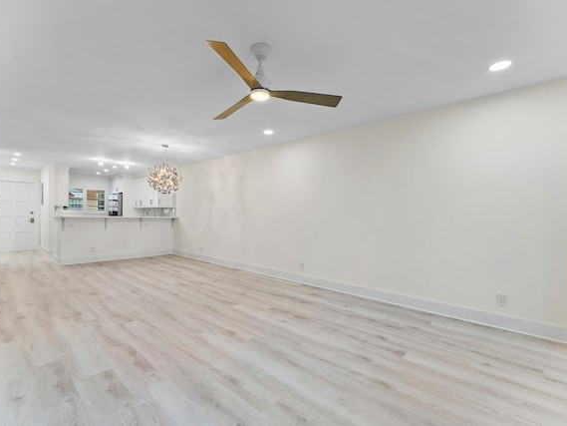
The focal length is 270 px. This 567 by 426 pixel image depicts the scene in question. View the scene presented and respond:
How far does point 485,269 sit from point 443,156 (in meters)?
1.37

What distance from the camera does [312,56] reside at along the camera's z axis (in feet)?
7.40

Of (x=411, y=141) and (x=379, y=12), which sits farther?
(x=411, y=141)

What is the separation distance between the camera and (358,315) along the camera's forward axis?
3.23 meters

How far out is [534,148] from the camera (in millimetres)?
2832

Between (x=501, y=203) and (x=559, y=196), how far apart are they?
428 mm

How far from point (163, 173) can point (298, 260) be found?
10.3 ft

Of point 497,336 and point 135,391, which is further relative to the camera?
point 497,336

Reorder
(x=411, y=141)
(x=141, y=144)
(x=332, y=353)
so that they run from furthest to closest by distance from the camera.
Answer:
(x=141, y=144) → (x=411, y=141) → (x=332, y=353)

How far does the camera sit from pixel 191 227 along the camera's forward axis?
7.10 metres

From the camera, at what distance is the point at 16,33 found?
1884 mm

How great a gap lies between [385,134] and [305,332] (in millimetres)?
2785

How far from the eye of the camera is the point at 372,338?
2.65m

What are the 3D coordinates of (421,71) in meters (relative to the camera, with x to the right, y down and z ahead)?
(1.25, -1.30, 2.53)

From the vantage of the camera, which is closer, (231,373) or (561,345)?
(231,373)

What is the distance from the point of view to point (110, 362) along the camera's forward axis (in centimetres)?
206

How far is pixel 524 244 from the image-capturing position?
113 inches

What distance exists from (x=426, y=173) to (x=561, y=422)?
2498 mm

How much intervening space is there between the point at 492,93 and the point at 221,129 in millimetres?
3421

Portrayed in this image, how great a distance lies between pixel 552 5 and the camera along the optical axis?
1.78 meters

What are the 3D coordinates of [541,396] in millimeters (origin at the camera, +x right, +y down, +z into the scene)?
(1711, 1220, 1875)

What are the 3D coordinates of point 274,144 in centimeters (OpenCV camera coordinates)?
(-19, -131, 512)

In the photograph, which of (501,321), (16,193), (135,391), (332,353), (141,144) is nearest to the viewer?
(135,391)
